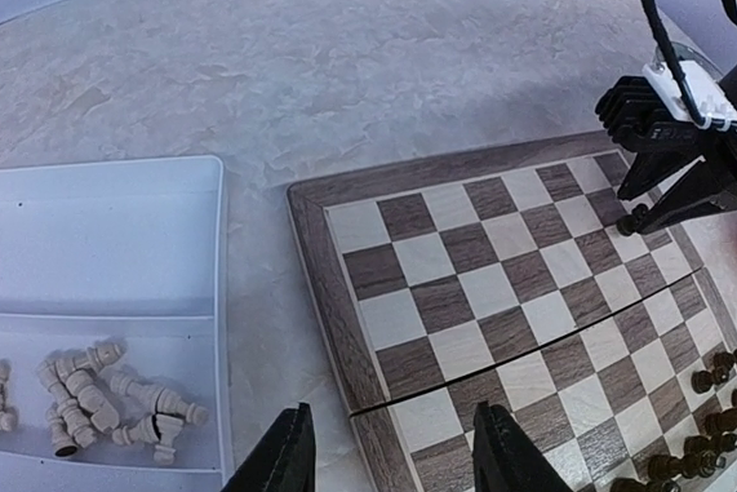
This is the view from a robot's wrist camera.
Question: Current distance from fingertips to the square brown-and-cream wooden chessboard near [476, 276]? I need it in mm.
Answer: approx. 181 mm

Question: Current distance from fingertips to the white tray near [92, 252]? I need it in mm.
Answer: approx. 255 mm

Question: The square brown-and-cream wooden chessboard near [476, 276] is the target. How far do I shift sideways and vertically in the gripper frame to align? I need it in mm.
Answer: right by 53 mm / down by 71 mm

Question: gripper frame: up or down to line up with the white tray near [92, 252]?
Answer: down

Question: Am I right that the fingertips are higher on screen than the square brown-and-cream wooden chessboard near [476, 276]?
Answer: no

